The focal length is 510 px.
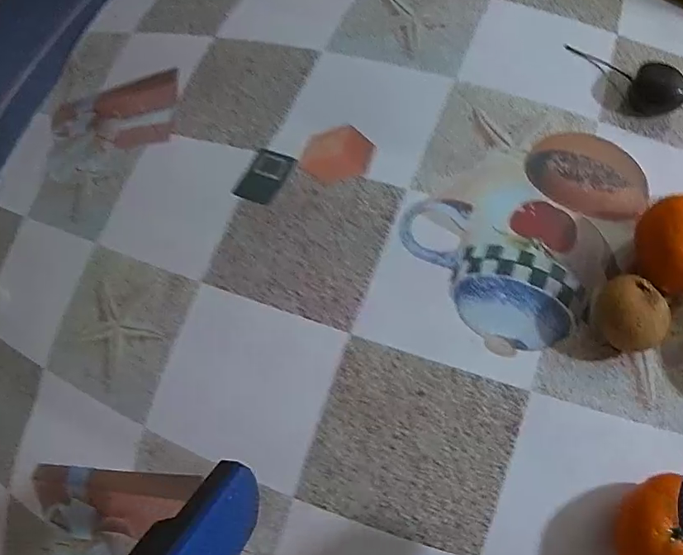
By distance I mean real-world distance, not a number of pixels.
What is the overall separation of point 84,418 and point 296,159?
0.456ft

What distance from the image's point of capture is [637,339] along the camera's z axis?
0.140 metres

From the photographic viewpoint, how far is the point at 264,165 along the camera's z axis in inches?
8.31

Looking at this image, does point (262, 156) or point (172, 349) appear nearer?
point (172, 349)

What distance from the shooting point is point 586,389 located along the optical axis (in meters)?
0.154

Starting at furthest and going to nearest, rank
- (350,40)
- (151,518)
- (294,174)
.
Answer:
1. (350,40)
2. (294,174)
3. (151,518)

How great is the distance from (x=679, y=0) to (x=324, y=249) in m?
0.246

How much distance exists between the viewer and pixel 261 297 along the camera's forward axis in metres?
0.190

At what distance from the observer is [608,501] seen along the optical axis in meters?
0.138

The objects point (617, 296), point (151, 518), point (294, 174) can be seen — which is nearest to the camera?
point (617, 296)

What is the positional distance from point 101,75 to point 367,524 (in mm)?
274

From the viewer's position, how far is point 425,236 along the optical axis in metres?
0.185

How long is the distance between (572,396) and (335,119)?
147 millimetres

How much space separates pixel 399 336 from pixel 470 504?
6.2 cm

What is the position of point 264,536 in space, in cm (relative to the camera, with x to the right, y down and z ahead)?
(-3.0, 8.7, 15.8)

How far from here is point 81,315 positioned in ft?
0.673

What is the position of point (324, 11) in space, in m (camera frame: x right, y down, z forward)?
(-0.016, -0.136, 0.237)

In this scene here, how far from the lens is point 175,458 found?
0.174 meters

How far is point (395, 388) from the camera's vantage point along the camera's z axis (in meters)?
0.167

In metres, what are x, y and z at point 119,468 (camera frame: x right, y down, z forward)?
(-0.091, 0.071, 0.177)

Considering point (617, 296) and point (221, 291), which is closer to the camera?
point (617, 296)

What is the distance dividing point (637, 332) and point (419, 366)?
0.074 meters
